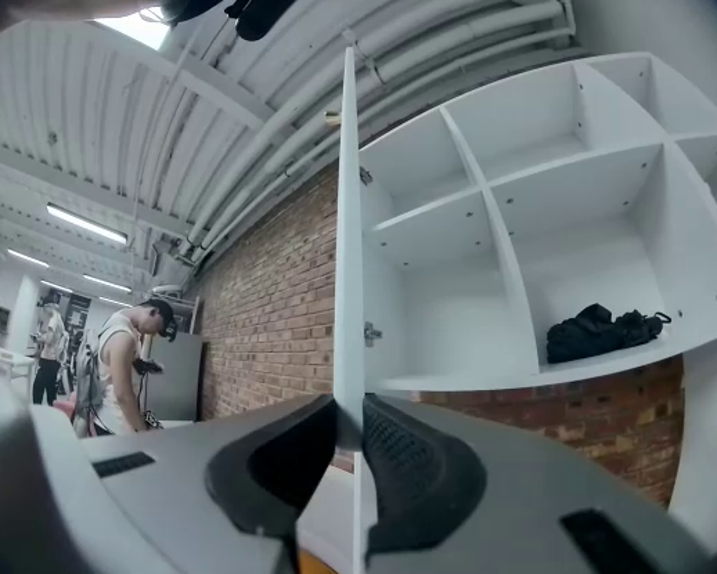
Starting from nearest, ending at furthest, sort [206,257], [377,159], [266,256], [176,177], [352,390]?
[352,390], [377,159], [266,256], [176,177], [206,257]

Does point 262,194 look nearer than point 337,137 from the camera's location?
No

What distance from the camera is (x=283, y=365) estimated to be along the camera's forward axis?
99.1 cm

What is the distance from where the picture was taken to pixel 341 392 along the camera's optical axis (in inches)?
4.06

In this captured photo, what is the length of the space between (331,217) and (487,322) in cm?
90.6

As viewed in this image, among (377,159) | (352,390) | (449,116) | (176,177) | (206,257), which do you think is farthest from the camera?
(206,257)

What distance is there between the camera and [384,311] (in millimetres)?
489

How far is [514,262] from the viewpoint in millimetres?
266

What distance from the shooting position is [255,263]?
5.027 ft

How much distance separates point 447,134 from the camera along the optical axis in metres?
0.502

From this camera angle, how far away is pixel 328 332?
2.854 ft

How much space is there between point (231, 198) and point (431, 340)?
7.471ft

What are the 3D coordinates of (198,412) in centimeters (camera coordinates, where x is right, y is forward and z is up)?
(-159.1, 157.1, -126.3)

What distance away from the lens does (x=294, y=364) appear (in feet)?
3.094

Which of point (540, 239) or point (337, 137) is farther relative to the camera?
point (337, 137)

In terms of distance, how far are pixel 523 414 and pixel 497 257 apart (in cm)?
39.8

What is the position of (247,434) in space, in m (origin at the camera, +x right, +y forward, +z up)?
(-0.038, 0.057, -0.051)

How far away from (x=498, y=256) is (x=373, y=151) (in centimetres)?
46.4

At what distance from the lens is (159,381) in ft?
4.373

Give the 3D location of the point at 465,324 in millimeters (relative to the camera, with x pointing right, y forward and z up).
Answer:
(267, 489, -92)

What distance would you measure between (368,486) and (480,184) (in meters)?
0.601

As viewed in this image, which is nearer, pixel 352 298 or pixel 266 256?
pixel 352 298

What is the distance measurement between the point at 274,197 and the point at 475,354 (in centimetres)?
170.6
